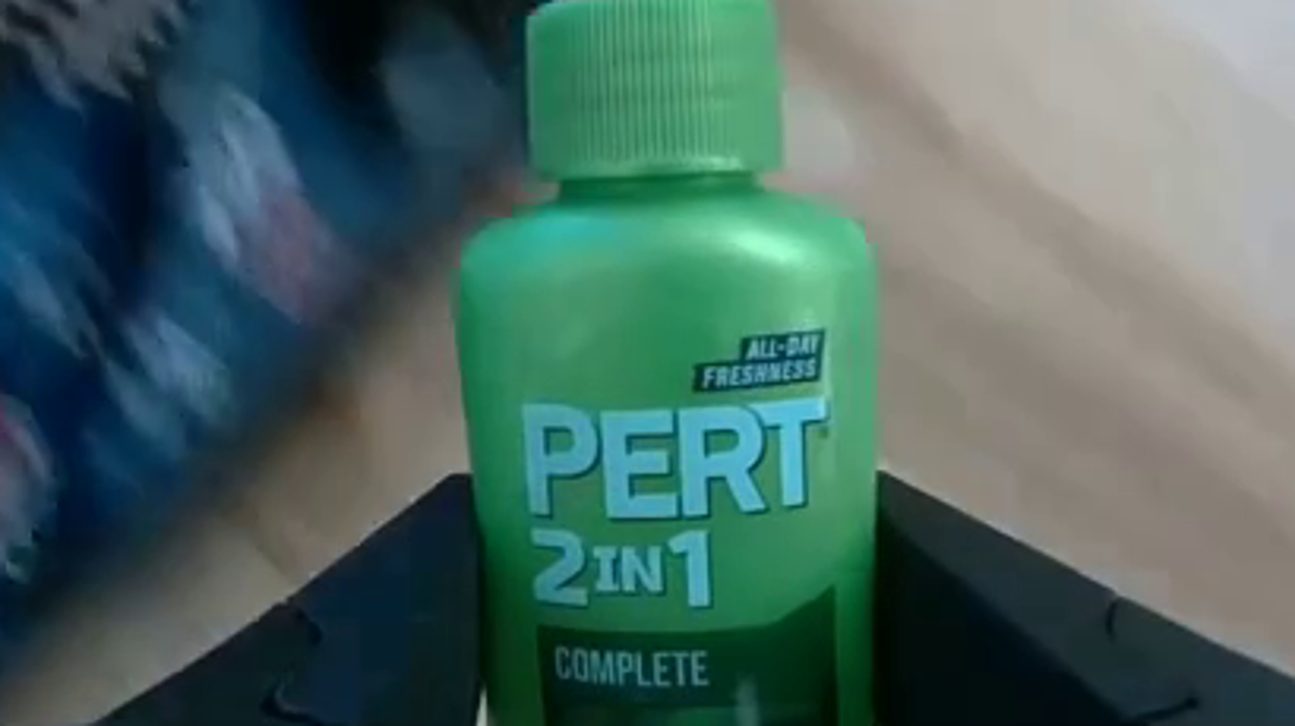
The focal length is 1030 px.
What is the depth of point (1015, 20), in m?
0.180
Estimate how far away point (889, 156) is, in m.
0.183
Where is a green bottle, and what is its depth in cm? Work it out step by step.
Position in the image: (671, 295)
Edge pixels: (472, 443), (876, 443)
Apparent size = 876 - 472 = 404 px
Actual size ≈ 3.5 cm
Depth = focal length * actual size / apparent size = 1030 * 3.5 / 404 = 8.9 cm
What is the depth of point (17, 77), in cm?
19.4
